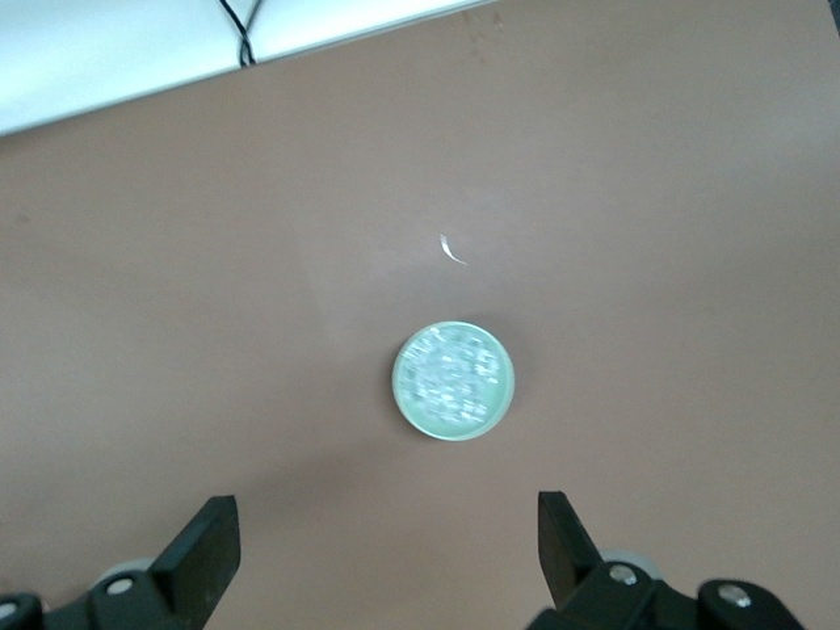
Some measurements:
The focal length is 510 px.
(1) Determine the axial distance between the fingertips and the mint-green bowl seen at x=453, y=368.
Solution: 429 millimeters
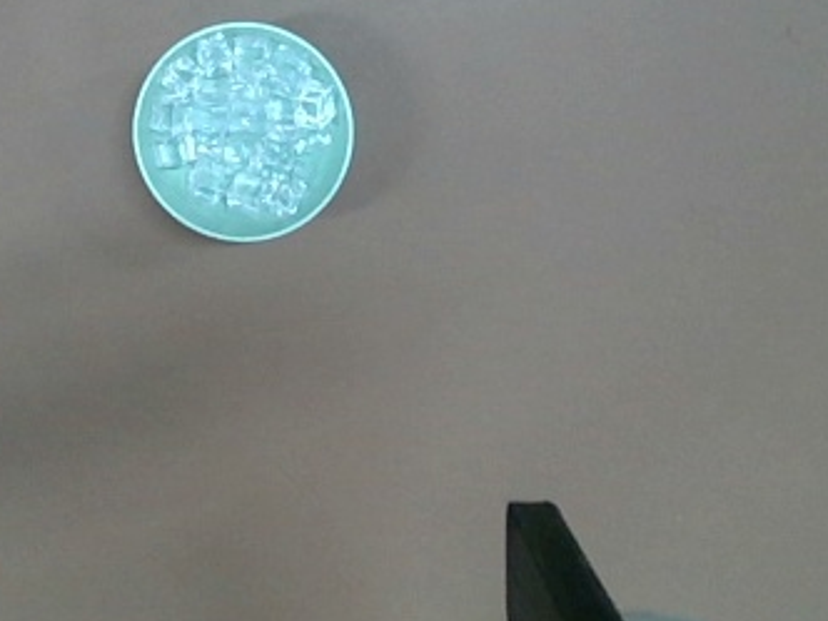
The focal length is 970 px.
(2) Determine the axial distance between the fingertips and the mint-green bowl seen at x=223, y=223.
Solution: 444 millimeters
